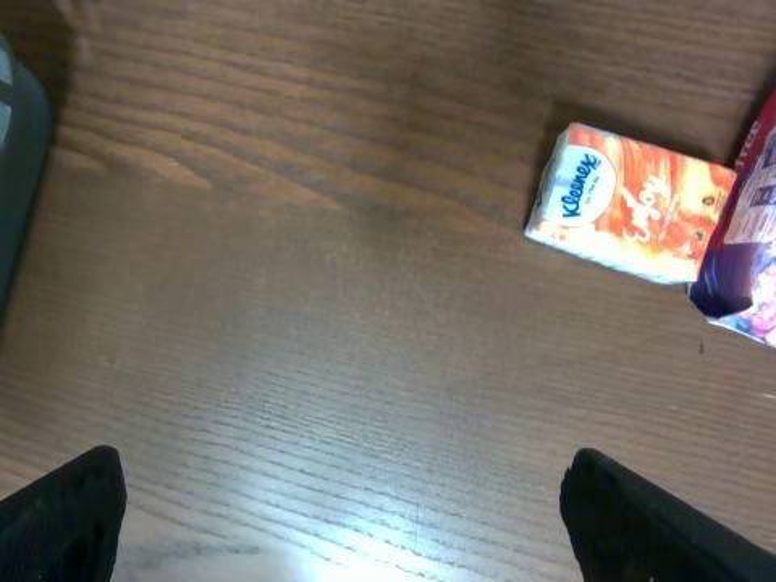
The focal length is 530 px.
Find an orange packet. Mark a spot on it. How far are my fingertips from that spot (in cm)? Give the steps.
Where the fingertips would meet: pixel (334, 478), depth ≈ 9.5 cm
Orange packet: pixel (629, 204), depth ≈ 22.9 cm
Forward = object depth - fingertip depth = 22.9 - 9.5 = 13.4 cm
Right of the fingertips ≈ 12.8 cm
Down from the fingertips ≈ -7.2 cm
Total distance = √(forward² + right² + down²) = √(13.4² + 12.8² + (-7.2)²) = 19.9 cm
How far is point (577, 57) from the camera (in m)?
0.26
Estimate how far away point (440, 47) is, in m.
0.27
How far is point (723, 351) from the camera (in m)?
0.25
